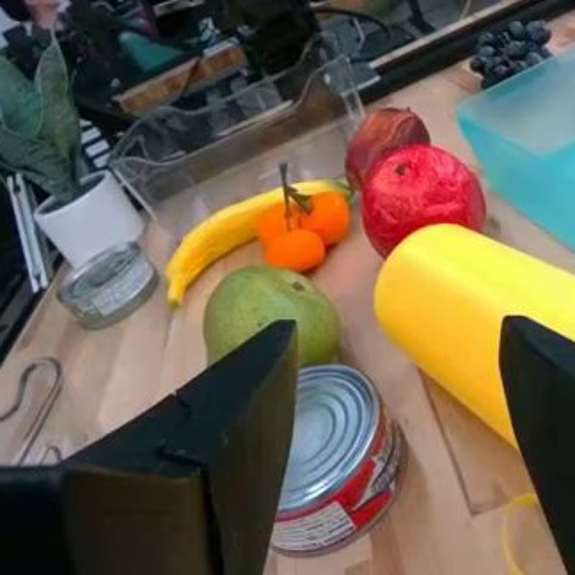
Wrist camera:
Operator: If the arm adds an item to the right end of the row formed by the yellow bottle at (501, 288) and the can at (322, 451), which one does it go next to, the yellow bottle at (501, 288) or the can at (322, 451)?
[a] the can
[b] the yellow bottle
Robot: [b] the yellow bottle
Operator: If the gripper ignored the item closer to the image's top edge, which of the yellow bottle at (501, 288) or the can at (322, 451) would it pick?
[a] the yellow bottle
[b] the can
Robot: [b] the can
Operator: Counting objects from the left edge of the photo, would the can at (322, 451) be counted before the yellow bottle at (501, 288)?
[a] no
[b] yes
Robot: [b] yes
